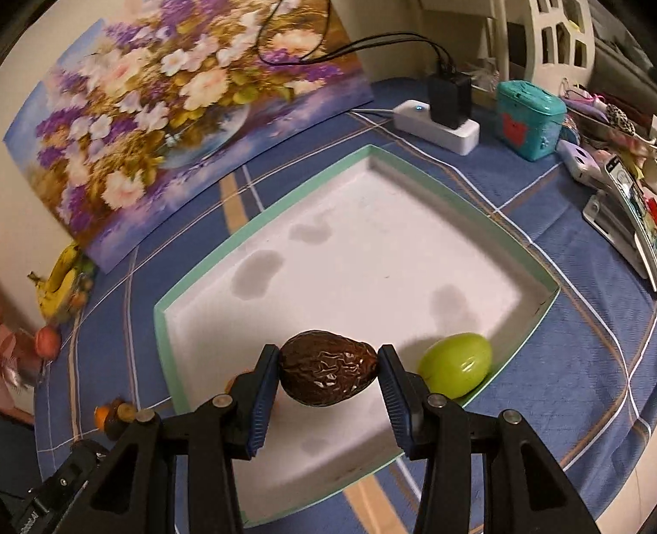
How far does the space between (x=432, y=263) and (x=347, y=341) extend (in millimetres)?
131

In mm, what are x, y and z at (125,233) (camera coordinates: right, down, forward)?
(-356, -66, 359)

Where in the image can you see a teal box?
(529, 118)

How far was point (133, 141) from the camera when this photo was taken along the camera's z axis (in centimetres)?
28.7

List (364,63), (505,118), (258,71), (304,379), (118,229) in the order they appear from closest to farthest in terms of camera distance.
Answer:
(304,379), (505,118), (258,71), (118,229), (364,63)

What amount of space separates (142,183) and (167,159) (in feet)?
0.189

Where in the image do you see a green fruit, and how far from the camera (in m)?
[455,370], 0.131 m

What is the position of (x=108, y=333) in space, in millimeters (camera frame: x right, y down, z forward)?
(-339, 96, 290)

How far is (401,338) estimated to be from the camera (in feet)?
0.603

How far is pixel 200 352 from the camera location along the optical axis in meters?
0.225

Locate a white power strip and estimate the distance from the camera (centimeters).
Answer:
(437, 126), 27.2 centimeters

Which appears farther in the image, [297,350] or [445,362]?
[445,362]

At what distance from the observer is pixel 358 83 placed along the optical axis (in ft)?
1.203

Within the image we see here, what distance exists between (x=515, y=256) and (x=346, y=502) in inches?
8.85

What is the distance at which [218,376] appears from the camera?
0.681 ft

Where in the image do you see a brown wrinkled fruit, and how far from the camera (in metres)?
[328, 373], 0.099 metres

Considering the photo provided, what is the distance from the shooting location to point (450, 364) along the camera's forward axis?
5.26 inches

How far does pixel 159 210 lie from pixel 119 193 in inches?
3.19

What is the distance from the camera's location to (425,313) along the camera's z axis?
18.8cm

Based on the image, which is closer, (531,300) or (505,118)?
(531,300)

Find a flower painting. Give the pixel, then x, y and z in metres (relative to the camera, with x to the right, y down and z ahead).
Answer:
[165,118], at (-0.242, -0.228, 0.292)

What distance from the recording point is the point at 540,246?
186mm
